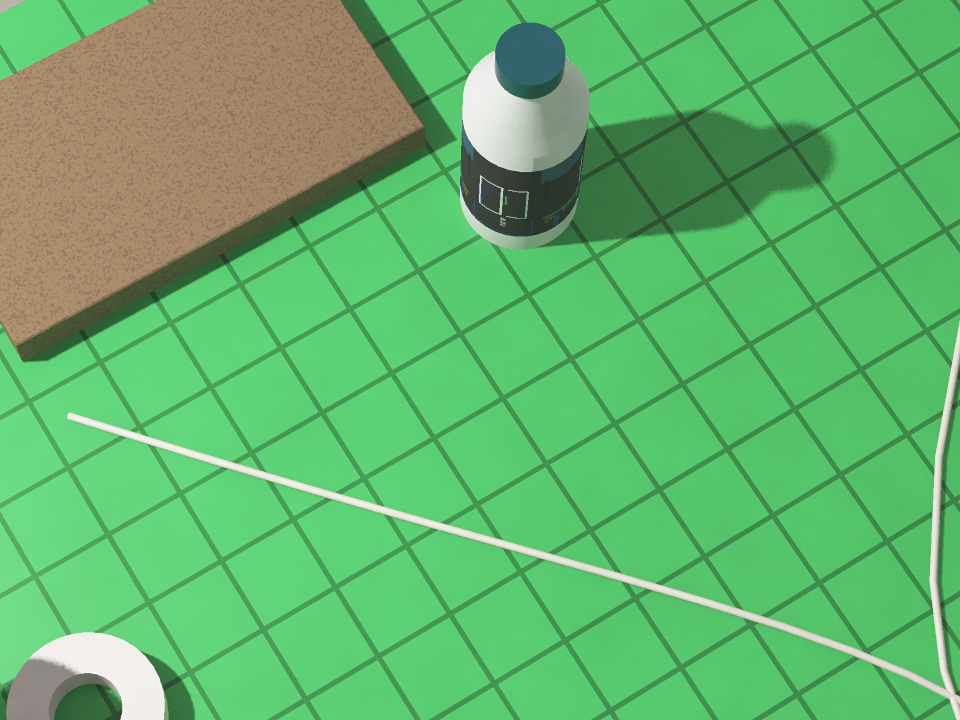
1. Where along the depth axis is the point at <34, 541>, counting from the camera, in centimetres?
121
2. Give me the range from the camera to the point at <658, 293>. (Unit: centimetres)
126
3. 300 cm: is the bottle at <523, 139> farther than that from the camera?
Nope
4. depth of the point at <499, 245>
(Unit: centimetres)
127
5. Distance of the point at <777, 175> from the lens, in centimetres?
128
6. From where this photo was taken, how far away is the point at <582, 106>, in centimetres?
117
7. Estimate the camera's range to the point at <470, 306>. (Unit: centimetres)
125
